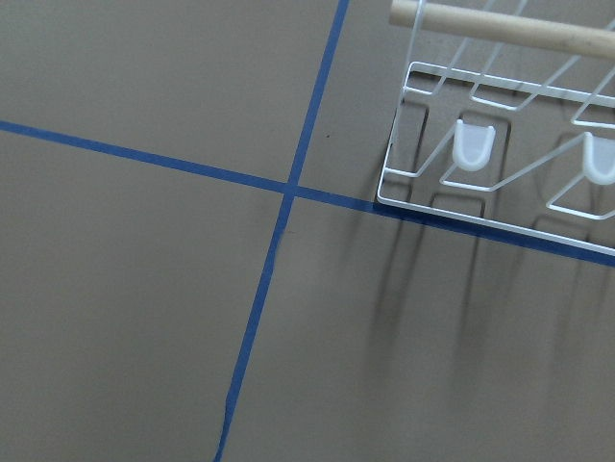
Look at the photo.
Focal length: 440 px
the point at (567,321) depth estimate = 0.358 meters
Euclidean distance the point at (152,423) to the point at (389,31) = 0.416 meters
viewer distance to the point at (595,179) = 0.225 meters
